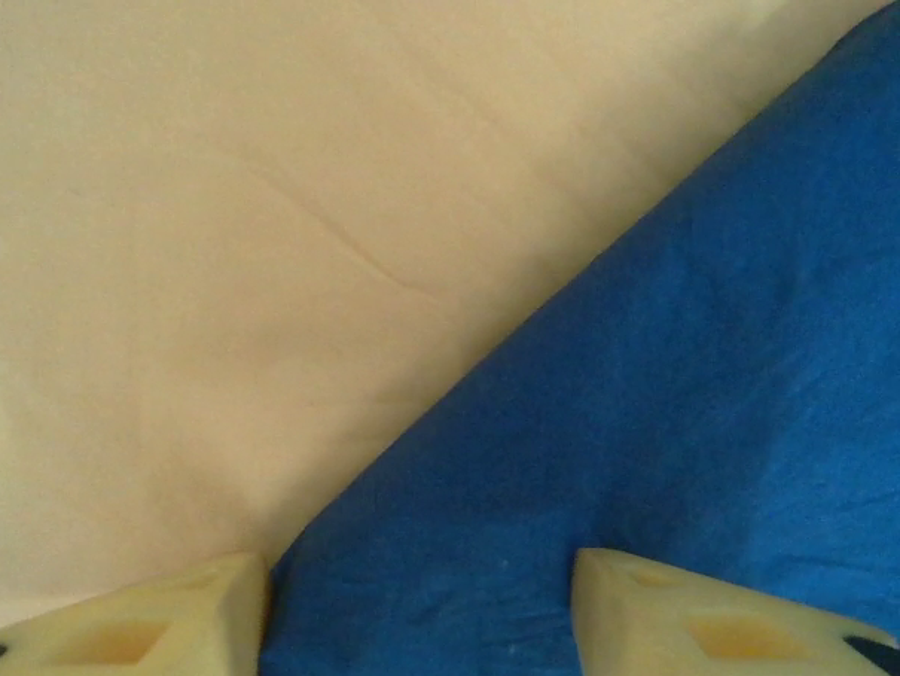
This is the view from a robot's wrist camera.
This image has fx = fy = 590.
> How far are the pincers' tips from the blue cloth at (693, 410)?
The fingertips are 5.3 cm from the blue cloth at (693, 410).
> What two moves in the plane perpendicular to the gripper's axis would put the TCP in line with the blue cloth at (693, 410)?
To line the gripper up with the blue cloth at (693, 410) in its own frame, it should move 4.6 cm right and 2.2 cm up.
